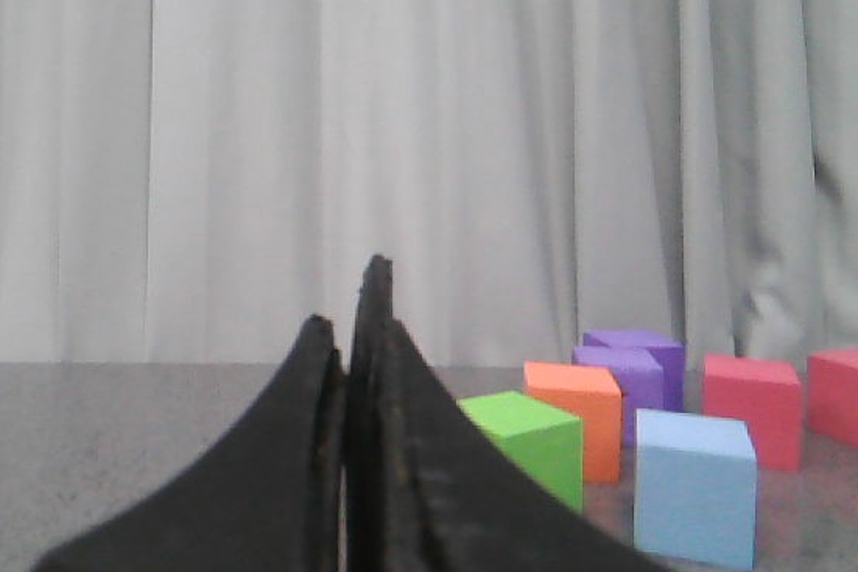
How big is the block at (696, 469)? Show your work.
Actual size ≈ 7.8 cm
Opposite edges: (693, 558), (698, 416)
Size in the image = √((698 − 693)² + (558 − 416)²) = 142 px
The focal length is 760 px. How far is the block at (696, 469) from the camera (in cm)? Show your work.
Distance from the camera = focal length × actual size / size in the image = 760 × 7.8 / 142 = 41.7 cm
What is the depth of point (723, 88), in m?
0.793
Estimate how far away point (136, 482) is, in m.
0.493
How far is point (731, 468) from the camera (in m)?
0.398
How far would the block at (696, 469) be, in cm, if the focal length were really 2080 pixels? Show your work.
Distance from the camera = focal length × actual size / size in the image = 2080 × 7.8 / 142 = 114.3 cm
